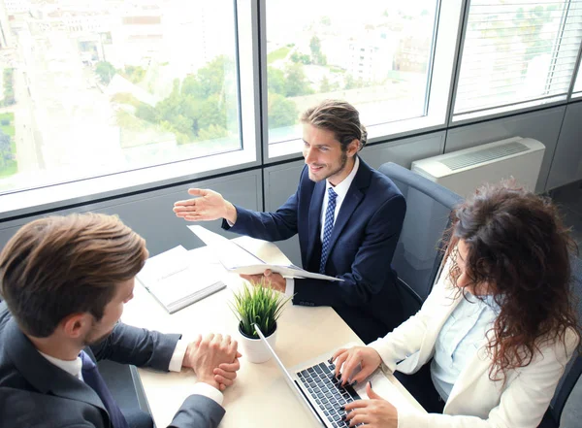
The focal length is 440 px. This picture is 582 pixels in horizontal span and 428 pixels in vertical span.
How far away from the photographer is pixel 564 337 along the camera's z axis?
3.38ft

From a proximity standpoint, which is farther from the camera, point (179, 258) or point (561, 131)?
point (561, 131)

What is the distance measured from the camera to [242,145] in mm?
2498

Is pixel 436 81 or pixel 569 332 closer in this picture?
pixel 569 332

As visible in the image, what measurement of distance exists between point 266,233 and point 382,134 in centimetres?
132

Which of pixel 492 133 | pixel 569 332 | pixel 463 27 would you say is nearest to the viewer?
pixel 569 332

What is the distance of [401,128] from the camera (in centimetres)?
293

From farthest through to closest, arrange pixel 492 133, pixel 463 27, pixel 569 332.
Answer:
pixel 492 133 → pixel 463 27 → pixel 569 332

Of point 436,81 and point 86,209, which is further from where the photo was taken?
point 436,81

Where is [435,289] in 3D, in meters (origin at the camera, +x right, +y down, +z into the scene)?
(0.46, 0.24, 1.41)

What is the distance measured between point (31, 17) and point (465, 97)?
272 cm

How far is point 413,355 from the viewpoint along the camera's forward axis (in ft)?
4.78

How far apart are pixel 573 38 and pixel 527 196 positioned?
11.2ft

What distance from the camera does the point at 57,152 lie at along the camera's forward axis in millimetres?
2094

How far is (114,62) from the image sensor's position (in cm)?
204

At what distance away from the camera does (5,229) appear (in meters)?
1.89

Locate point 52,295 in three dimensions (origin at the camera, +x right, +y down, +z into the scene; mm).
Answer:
(-433, 148, 797)

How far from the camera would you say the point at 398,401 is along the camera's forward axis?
113 centimetres

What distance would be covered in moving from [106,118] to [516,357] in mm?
1982

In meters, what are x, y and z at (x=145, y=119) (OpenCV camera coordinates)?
(-0.74, -0.48, 2.23)

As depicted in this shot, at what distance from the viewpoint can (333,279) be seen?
4.67 ft

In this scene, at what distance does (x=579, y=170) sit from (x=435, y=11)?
242 cm

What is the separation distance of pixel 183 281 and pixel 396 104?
7.07 feet
